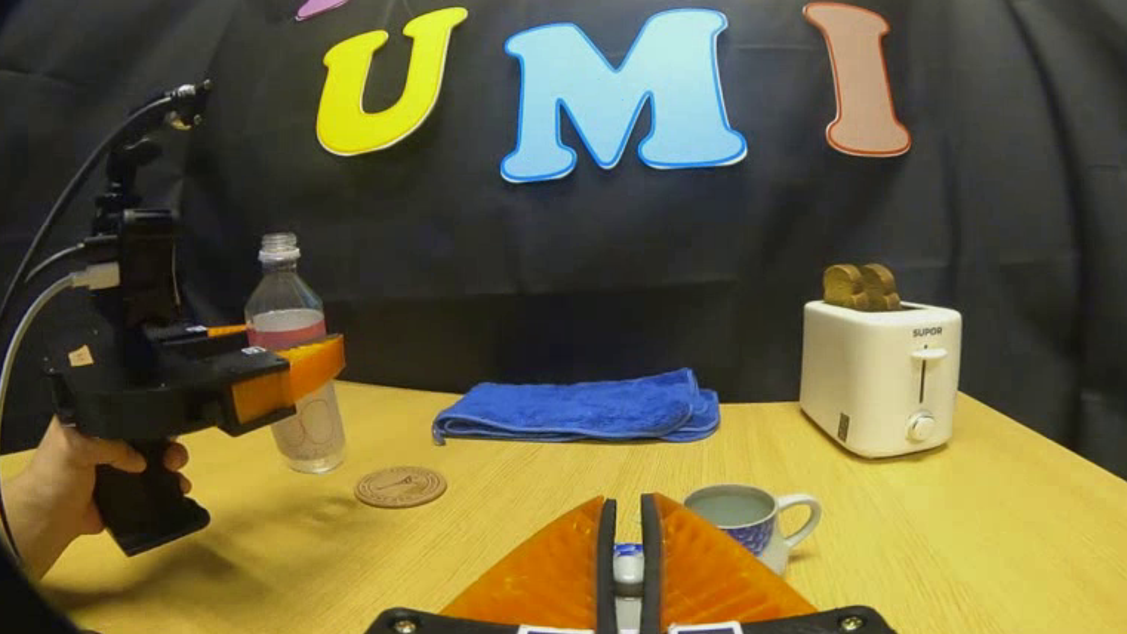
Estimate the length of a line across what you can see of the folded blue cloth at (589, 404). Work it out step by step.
Physical size ≈ 34.5 cm
Opposite edges: (450, 406), (718, 404)
Size in pixels = √((718 − 450)² + (406 − 404)²) = 268 px
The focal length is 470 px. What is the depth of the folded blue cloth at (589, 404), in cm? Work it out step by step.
Depth = focal length × physical size / size in pixels = 470 × 34.5 / 268 = 60.5 cm
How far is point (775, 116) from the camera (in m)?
0.616
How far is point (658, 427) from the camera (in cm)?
52.2
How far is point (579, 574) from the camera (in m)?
0.094
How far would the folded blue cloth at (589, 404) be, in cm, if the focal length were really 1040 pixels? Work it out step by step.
Depth = focal length × physical size / size in pixels = 1040 × 34.5 / 268 = 133.9 cm
